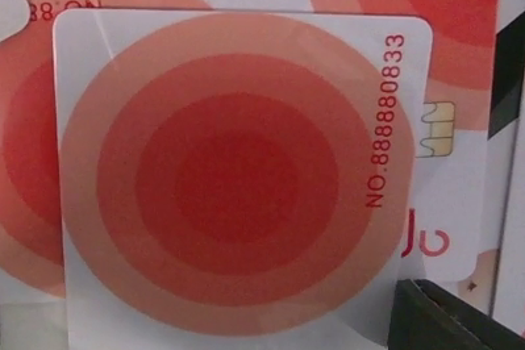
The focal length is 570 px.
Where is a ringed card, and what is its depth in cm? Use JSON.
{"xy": [240, 115], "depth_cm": 8.5}
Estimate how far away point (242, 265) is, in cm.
9.2
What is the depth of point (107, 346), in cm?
9.7
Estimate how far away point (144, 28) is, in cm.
8.2
